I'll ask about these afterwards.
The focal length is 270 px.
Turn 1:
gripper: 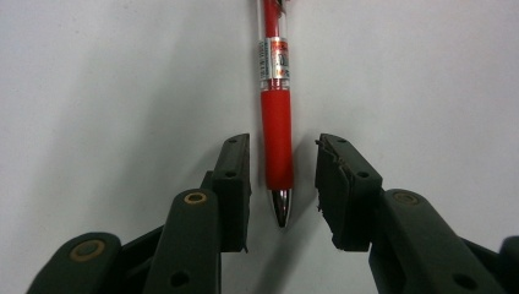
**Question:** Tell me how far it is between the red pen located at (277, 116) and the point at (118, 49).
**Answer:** 73 mm

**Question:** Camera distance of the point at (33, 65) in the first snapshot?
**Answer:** 113 mm

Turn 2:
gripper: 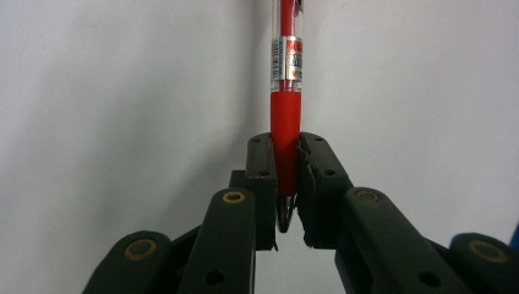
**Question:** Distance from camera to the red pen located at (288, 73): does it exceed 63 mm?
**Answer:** yes

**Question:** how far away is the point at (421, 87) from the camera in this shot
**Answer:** 137 mm

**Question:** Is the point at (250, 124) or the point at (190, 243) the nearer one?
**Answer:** the point at (190, 243)

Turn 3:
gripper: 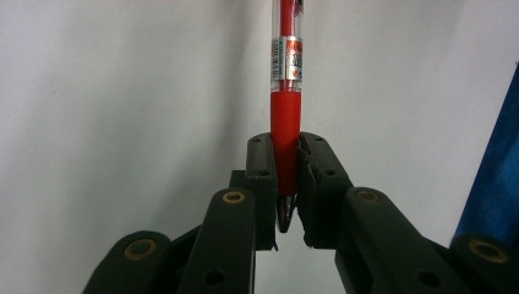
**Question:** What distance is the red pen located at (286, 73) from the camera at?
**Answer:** 85 mm

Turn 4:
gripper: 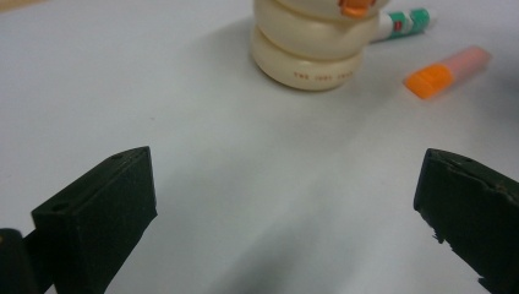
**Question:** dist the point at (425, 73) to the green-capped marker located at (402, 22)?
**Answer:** 78 mm

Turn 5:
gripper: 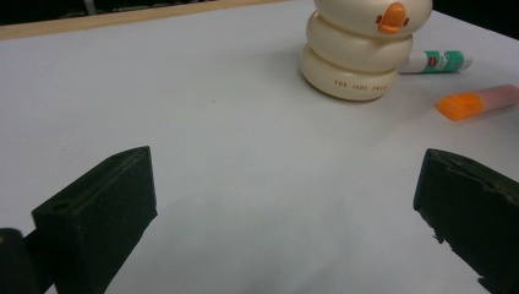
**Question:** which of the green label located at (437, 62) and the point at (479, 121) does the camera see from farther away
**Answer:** the green label located at (437, 62)

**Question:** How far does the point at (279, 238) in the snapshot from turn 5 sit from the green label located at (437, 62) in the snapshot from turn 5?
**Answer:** 302 mm

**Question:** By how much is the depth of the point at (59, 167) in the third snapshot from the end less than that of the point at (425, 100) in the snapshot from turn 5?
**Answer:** 158 mm

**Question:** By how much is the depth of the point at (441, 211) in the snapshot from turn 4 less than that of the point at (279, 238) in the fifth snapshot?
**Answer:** 84 mm

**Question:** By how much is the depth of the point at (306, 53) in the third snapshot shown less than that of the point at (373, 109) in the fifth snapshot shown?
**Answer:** 118 mm

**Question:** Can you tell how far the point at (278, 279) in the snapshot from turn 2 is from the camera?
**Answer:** 133 mm

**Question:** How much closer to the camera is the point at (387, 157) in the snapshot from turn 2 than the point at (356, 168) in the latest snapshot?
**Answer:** 70 mm

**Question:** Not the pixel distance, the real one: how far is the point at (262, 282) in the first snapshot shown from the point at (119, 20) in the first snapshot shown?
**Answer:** 129 mm

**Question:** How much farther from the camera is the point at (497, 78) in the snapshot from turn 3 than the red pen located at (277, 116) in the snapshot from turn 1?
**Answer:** 64 mm

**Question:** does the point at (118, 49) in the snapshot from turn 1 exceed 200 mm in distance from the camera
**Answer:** no

